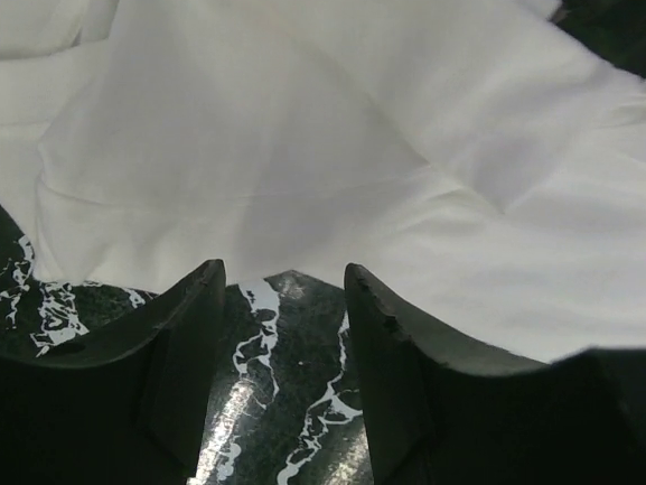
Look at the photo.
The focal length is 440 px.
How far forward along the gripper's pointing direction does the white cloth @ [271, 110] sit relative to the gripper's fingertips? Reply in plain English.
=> Counting only the direction the gripper points, the white cloth @ [271, 110] is ahead of the jaw tips by 6.0 centimetres.
